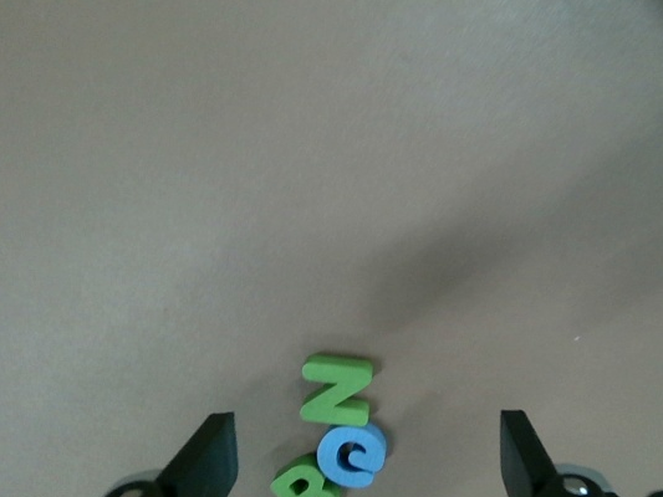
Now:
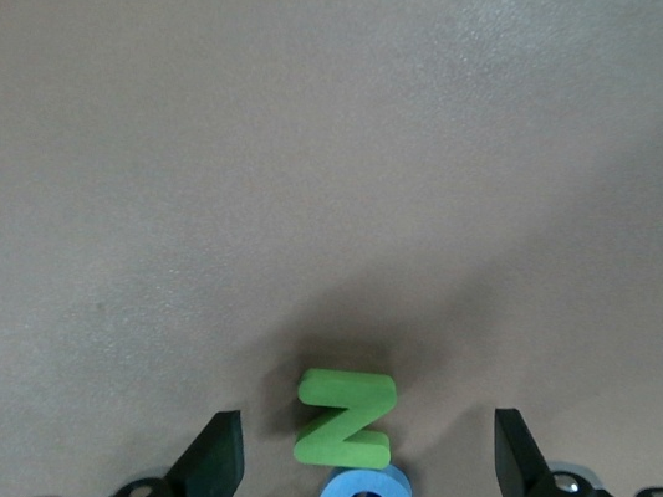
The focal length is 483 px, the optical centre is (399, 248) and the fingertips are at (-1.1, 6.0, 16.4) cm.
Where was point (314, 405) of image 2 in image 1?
[313, 381]
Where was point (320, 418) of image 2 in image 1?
[318, 389]
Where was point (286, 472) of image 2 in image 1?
[296, 427]
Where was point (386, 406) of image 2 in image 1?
[365, 382]
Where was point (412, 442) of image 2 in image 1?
[386, 407]
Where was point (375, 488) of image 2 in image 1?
[357, 440]
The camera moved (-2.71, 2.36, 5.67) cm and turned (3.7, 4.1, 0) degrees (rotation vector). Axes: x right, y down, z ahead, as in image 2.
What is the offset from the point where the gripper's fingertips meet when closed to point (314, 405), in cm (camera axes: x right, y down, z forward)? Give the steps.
In image 1: (313, 381)
Lens distortion: small
Corrected for the turn = (313, 381) rotated by (-3.7, -4.1, 0) degrees = (275, 418)
Shift in x = 275 - 314 = -39 px
Pixels from centre = 275 - 399 = -124 px
Depth = (focal length · move right - pixels from centre · move ahead) / shift = (483 · (-2.71) - (-124) · 5.67) / (-39) = (-1308.93 - (-703.08)) / (-39) = -605.85 / (-39) = 15.5 cm
Right of the camera = (x - centre x) · depth / focal length = (314 - 399) · 15.5 / 483 = -2.7 cm
Down from the camera = (y - centre y) · depth / focal length = (405 - 248) · 15.5 / 483 = 5.0 cm
Offset = (right, down, depth) - fingertips = (-2.7, 5.0, 15.5) - (-1.1, 6.0, 16.4) = (-1.6, -1.0, -0.9) cm
Between the fingers? yes
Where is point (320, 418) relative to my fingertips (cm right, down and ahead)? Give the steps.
In image 1: (318, 389)
Lens distortion: small
Corrected for the turn = (318, 389) rotated by (-3.7, -4.1, 0) degrees = (280, 426)
Shift in x = 280 - 320 = -40 px
Pixels from centre = 280 - 399 = -119 px
Depth = (focal length · move right - pixels from centre · move ahead) / shift = (483 · (-2.71) - (-119) · 5.67) / (-40) = (-1308.93 - (-674.73)) / (-40) = -634.2 / (-40) = 15.9 cm
Right of the camera = (x - centre x) · depth / focal length = (320 - 399) · 15.9 / 483 = -2.6 cm
Down from the camera = (y - centre y) · depth / focal length = (418 - 248) · 15.9 / 483 = 5.6 cm
Offset = (right, down, depth) - fingertips = (-2.6, 5.6, 15.9) - (-1.1, 6.0, 16.4) = (-1.5, -0.4, -0.5) cm
Between the fingers? yes
